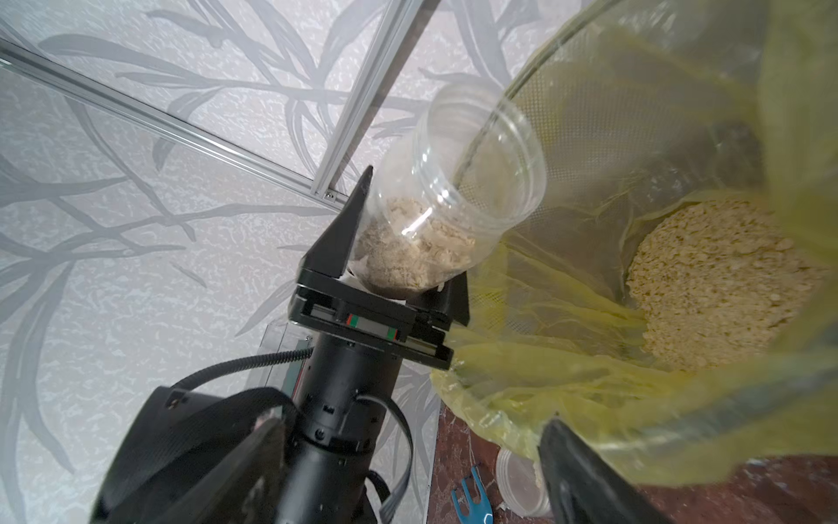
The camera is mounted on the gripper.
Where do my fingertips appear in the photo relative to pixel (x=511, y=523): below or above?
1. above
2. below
1
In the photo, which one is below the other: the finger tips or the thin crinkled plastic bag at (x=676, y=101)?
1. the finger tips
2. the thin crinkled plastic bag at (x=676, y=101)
1
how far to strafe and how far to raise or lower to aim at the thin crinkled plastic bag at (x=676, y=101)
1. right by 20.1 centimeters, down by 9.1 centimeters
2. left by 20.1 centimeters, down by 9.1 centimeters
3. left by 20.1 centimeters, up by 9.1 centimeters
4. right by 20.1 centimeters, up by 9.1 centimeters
4
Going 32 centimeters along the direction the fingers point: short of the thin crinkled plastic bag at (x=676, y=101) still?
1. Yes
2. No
2
